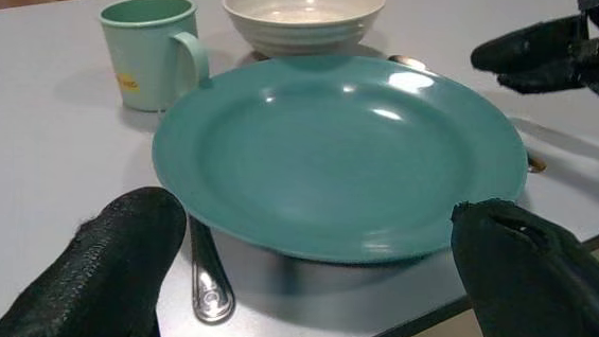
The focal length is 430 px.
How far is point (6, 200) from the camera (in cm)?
29.5
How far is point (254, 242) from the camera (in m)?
0.210
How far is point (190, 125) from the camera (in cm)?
30.4
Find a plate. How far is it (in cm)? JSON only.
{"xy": [339, 155], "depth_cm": 30.2}
